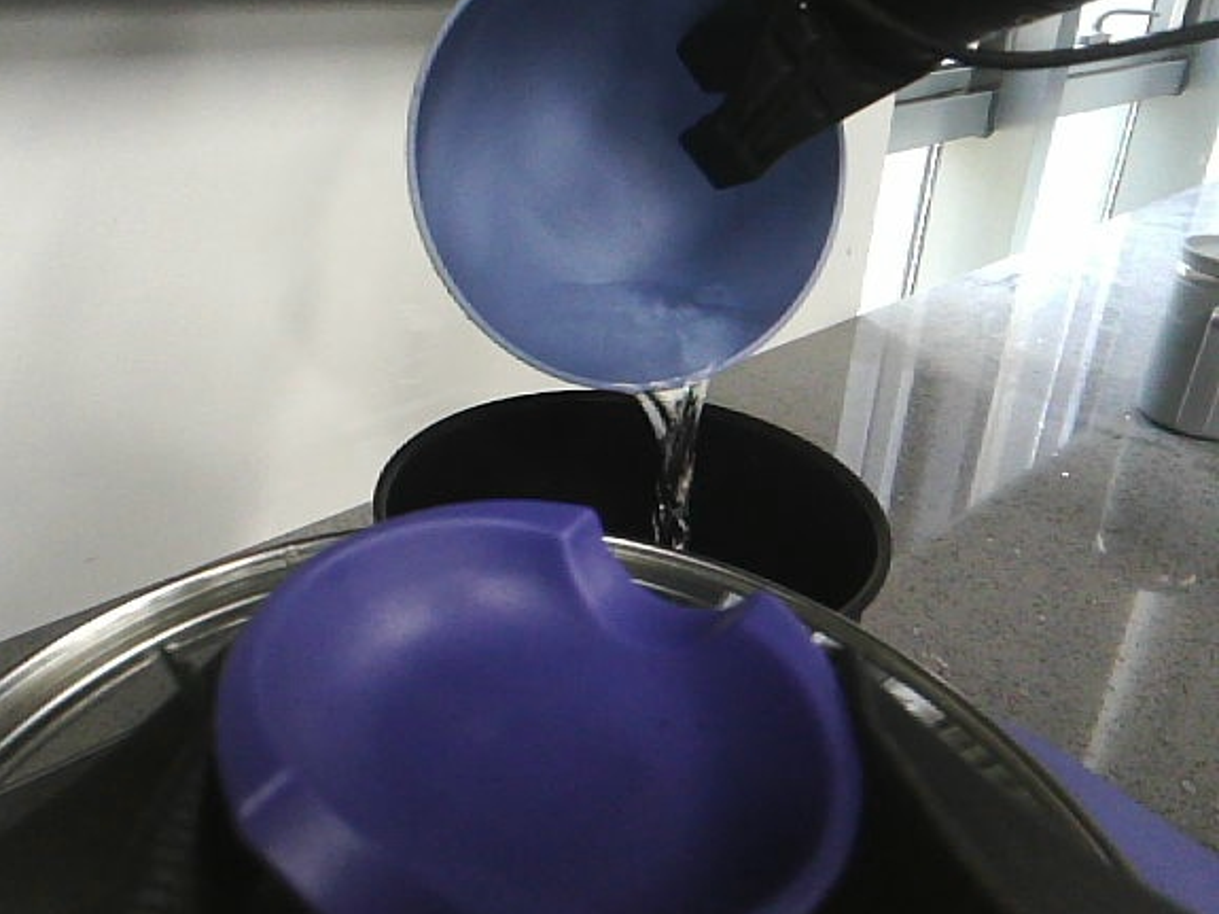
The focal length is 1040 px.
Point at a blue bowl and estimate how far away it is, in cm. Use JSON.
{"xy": [575, 232], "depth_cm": 38.8}
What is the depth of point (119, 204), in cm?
45.7
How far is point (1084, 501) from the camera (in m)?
0.65
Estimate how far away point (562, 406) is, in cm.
43.3
